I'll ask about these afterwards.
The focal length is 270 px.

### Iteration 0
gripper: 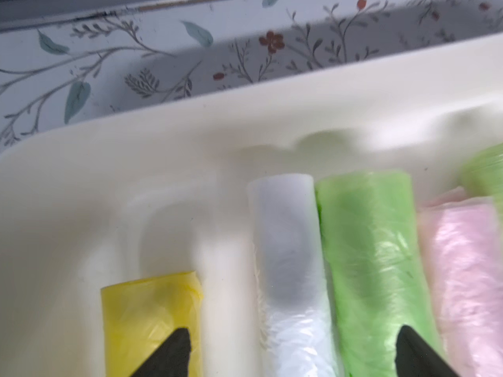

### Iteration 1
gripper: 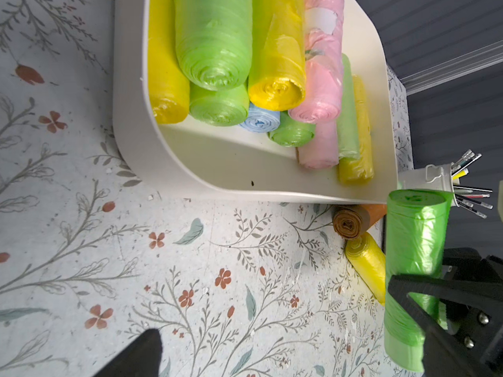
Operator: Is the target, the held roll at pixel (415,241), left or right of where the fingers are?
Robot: right
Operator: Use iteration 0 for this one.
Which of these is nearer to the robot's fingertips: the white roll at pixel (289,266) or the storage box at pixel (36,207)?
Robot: the white roll
